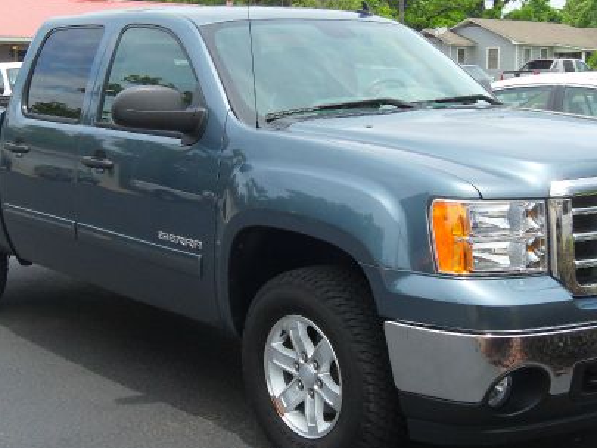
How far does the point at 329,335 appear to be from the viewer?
406 centimetres

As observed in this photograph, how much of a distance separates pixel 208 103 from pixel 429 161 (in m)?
1.30

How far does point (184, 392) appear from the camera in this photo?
5499 mm

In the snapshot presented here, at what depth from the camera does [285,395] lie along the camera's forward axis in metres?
4.36

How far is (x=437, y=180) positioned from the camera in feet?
12.4

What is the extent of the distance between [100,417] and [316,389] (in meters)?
1.40

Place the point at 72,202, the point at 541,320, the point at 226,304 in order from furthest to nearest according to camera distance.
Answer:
the point at 72,202 > the point at 226,304 > the point at 541,320

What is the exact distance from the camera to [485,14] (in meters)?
76.0

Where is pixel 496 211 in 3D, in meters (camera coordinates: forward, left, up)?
(3.70, -0.71, 0.04)

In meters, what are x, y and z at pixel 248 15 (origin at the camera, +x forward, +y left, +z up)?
(5.35, 0.26, 1.08)

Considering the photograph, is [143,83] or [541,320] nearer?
[541,320]

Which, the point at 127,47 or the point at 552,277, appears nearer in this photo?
the point at 552,277

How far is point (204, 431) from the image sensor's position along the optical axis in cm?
492

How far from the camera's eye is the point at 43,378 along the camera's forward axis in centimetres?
577

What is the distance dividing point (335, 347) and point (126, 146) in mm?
1756

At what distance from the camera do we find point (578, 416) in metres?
3.87

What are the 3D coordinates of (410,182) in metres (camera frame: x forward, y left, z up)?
(3.83, -0.41, 0.16)

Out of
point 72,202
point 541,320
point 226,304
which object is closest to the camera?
point 541,320

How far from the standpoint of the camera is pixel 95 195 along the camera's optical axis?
17.8 ft

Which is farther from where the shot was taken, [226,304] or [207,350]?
[207,350]

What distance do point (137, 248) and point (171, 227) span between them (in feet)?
1.08

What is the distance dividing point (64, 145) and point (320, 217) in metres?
2.12

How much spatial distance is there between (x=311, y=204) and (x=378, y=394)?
788 mm
